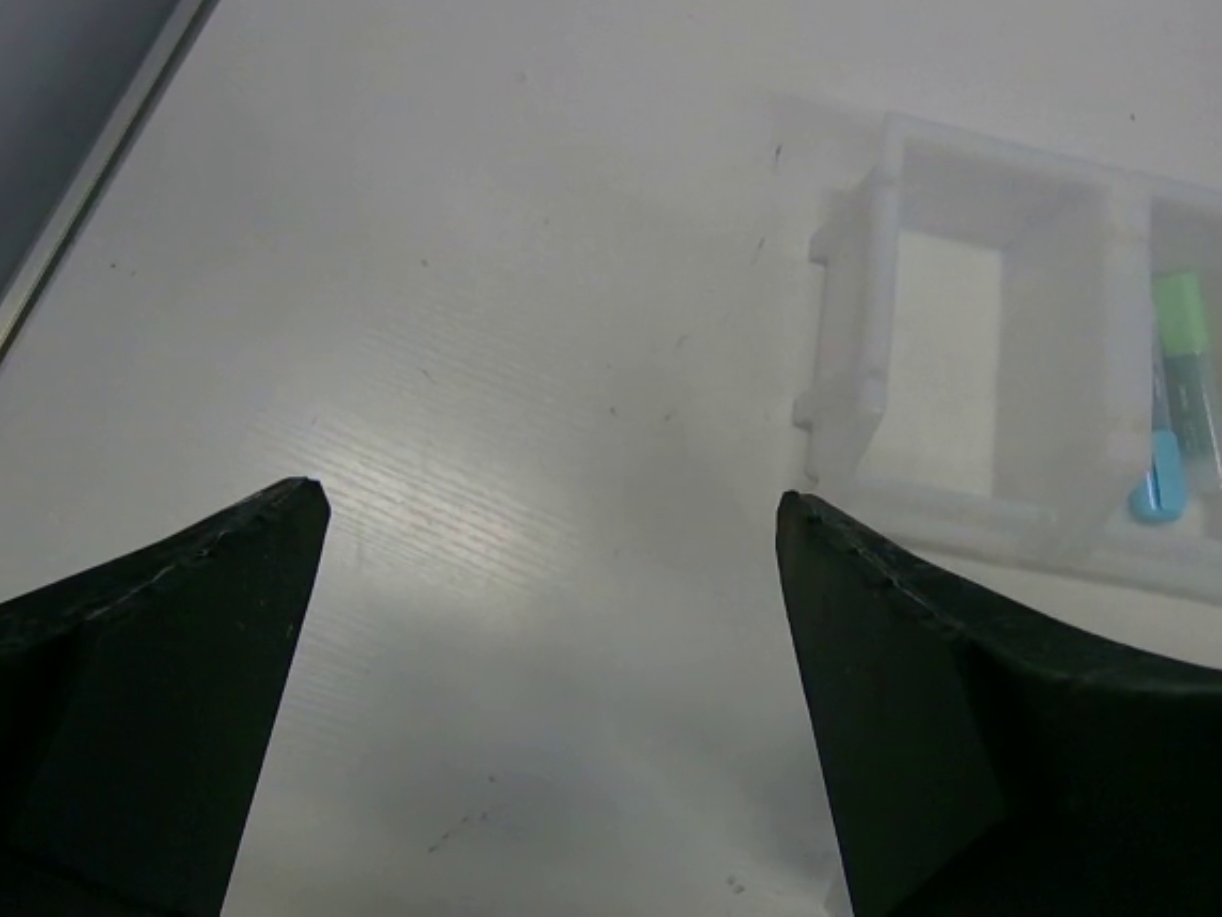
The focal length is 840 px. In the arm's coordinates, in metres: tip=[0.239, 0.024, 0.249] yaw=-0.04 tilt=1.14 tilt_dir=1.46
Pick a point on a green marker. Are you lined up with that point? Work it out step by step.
Green marker: at (1188, 366)
Spot straight below the gripper: (483, 579)
Error right in the picture ≈ 0.365 m
Error up in the picture ≈ 0.114 m
Picture right, in the arm's axes = (cos(yaw), sin(yaw)) = (cos(-0.04), sin(-0.04)) = (0.999, -0.040)
Picture up, in the arm's axes = (-sin(yaw), cos(yaw)) = (0.040, 0.999)
Move = error right * picture right + error up * picture up = 0.365 * (0.999, -0.040) + 0.114 * (0.040, 0.999) = (0.369, 0.099) m
New position = tip + move = (0.239, 0.024) + (0.369, 0.099) = (0.608, 0.123) m
Length of the move = sqrt(0.369^2 + 0.099^2) = 0.382 m
Lined up (within 0.02 m)? 0.382 >= 0.02, so no
